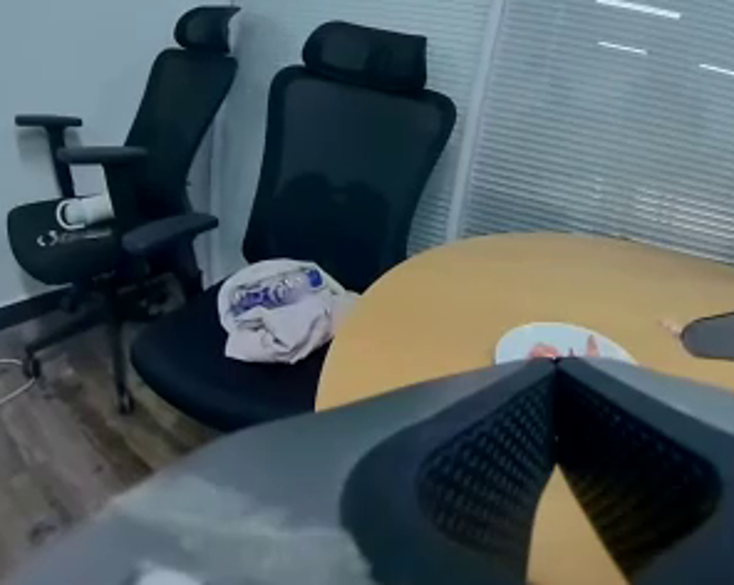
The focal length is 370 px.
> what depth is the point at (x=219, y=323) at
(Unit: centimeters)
91.8 cm
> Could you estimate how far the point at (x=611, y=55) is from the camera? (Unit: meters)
0.628 m
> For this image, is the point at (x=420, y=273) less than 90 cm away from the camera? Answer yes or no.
yes
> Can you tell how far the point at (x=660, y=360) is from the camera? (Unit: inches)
14.1 in
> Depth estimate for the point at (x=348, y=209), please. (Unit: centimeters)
98.3 cm
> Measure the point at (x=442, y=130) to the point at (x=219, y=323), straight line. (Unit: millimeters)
690 mm
